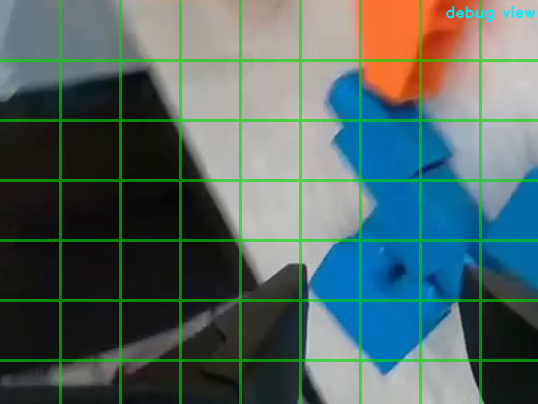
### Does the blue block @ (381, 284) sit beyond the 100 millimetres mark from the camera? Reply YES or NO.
YES

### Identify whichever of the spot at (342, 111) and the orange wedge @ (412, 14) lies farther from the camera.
the spot at (342, 111)

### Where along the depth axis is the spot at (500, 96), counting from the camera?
186 millimetres

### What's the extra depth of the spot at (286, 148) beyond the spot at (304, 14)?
41 millimetres

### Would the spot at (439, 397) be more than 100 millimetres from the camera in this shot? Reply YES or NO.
YES

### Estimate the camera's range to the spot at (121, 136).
414 millimetres

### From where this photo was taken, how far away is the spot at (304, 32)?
258 millimetres

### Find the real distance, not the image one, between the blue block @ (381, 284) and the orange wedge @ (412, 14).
125 millimetres

